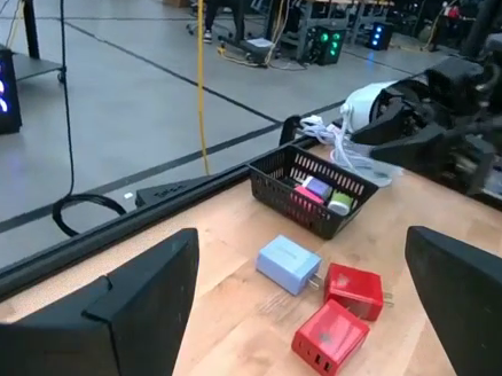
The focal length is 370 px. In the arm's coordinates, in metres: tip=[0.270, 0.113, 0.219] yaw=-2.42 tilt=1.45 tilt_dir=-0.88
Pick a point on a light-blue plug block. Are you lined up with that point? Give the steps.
Light-blue plug block: pixel (288, 263)
Where the gripper would land if it went straight down: below the picture
Gap right in the picture ≈ 0.052 m
Gap up in the picture ≈ 0.217 m
Picture right, in the arm's axes = (cos(yaw), sin(yaw)) = (cos(-2.42), sin(-2.42)) = (-0.751, -0.661)
Picture up, in the arm's axes = (-sin(yaw), cos(yaw)) = (0.661, -0.751)
Move = gap right × picture right + gap up × picture up = 0.052 × (-0.751, -0.661) + 0.217 × (0.661, -0.751) = (0.104, -0.197) m
Target = tip + move = (0.270, 0.113) + (0.104, -0.197) = (0.374, -0.084) m
Length of the move = √(0.104² + (-0.197)²) = 0.223 m
Lined up (within 0.02 m)? 0.223 ≥ 0.02, so no
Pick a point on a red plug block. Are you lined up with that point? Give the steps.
Red plug block: pixel (330, 336)
Where the gripper would land if it went straight down: below the picture
Gap right in the picture ≈ 0.087 m
Gap up in the picture ≈ 0.132 m
Picture right, in the arm's axes = (cos(yaw), sin(yaw)) = (cos(-2.42), sin(-2.42)) = (-0.751, -0.661)
Picture up, in the arm's axes = (-sin(yaw), cos(yaw)) = (0.661, -0.751)
Move = gap right × picture right + gap up × picture up = 0.087 × (-0.751, -0.661) + 0.132 × (0.661, -0.751) = (0.022, -0.157) m
Target = tip + move = (0.270, 0.113) + (0.022, -0.157) = (0.292, -0.044) m
Length of the move = √(0.022² + (-0.157)²) = 0.159 m
Lined up (within 0.02 m)? 0.159 ≥ 0.02, so no
